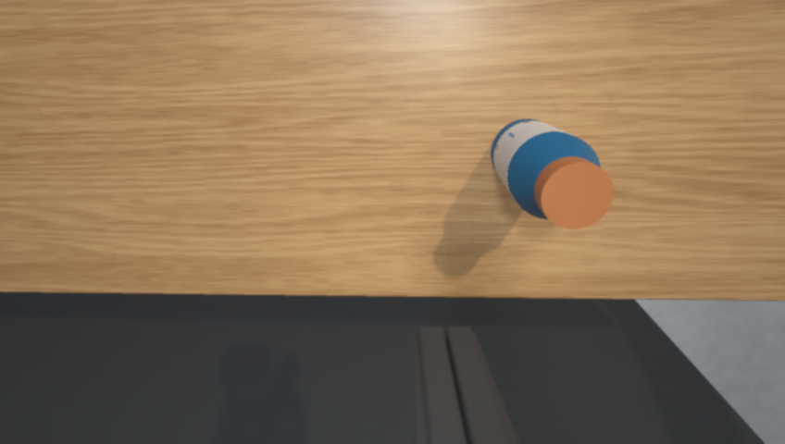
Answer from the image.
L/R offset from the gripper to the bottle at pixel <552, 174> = right by 56 millimeters
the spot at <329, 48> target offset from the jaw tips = left by 53 millimeters, up by 88 millimeters, forward by 215 millimeters
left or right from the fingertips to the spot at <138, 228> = left
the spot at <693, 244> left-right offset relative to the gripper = right by 200 millimeters
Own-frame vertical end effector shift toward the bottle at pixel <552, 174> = up
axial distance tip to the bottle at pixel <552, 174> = 99 millimeters
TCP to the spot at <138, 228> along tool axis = 234 millimeters
